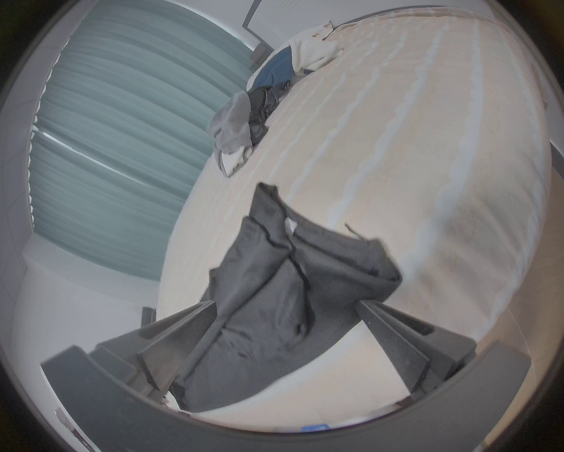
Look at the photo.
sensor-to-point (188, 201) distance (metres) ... 1.100
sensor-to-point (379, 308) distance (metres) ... 0.068
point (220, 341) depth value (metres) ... 0.178
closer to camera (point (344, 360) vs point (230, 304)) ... point (344, 360)
